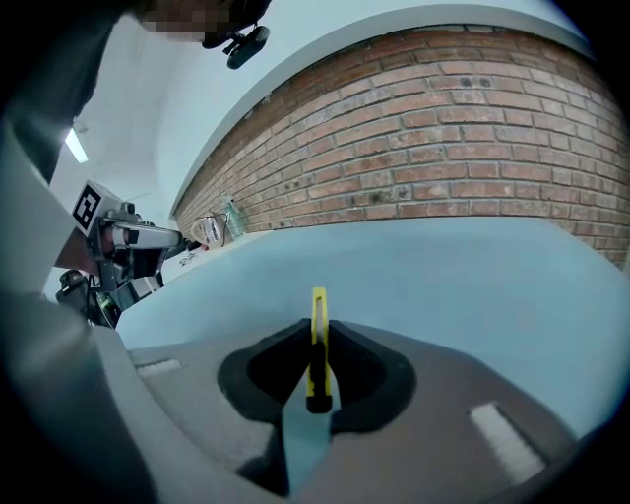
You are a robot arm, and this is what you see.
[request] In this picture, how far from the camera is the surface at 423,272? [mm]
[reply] Roughly 190 mm.
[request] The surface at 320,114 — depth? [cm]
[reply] 43.5 cm.
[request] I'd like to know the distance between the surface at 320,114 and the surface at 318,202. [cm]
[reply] It's about 34.2 cm.
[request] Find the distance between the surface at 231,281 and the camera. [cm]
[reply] Approximately 31.8 cm.
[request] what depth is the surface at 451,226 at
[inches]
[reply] It's 12.0 in away.
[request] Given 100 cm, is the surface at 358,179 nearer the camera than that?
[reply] Yes.
